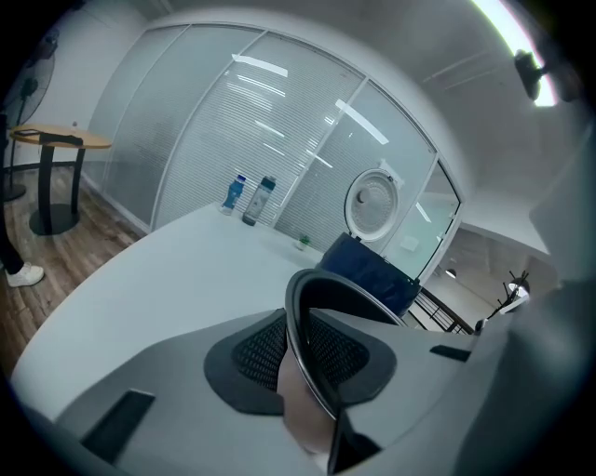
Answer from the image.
point x=333, y=238 depth estimate (mm): 1261
point x=320, y=211 depth estimate (mm): 1169
point x=250, y=174 depth estimate (mm): 1011
point x=312, y=160 depth estimate (mm): 1022
point x=417, y=230 depth estimate (mm): 1479
point x=304, y=354 depth estimate (mm): 91
point x=237, y=235 range from camera (mm): 505
